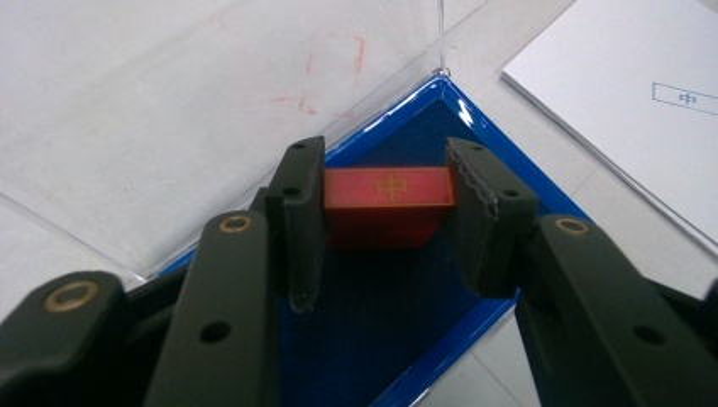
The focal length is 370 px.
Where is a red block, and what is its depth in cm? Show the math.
Position in the image: (386, 204)
Edge pixels: (325, 208), (452, 208)
Size in the image = 452 - 325 = 127 px
Physical size ≈ 3.5 cm
Distance from the camera = focal length * physical size / size in the image = 370 * 3.5 / 127 = 10.2 cm
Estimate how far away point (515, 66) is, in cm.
16.6
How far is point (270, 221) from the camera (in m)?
0.081
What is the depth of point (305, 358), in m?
0.116
